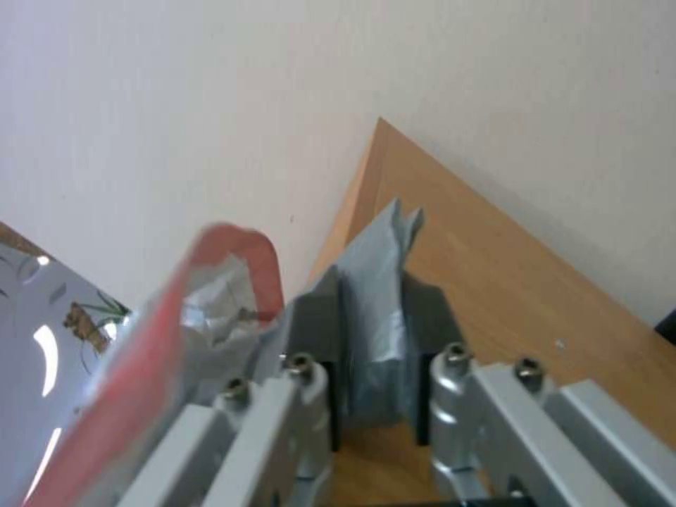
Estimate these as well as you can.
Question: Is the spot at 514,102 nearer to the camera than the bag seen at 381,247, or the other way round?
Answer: bag seen at 381,247

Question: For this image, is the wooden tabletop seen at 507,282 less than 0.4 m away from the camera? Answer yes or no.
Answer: Yes

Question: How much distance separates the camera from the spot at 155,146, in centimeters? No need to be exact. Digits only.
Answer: 46

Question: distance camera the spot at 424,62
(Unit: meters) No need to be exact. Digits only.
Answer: 0.38

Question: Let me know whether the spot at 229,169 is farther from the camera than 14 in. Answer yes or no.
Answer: Yes

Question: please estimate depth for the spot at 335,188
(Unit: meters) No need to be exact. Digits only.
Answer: 0.45

